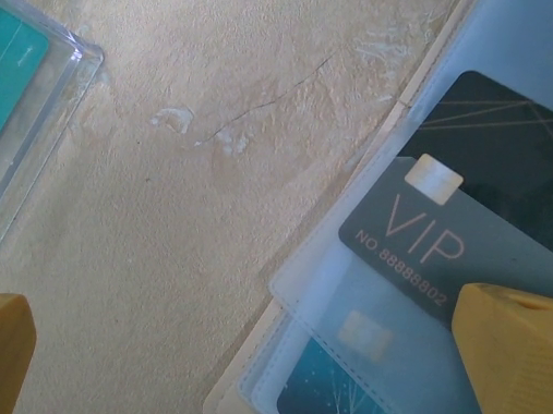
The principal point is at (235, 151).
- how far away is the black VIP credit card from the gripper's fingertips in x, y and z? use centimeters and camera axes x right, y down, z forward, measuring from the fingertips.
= (5.9, -2.2, 0.8)
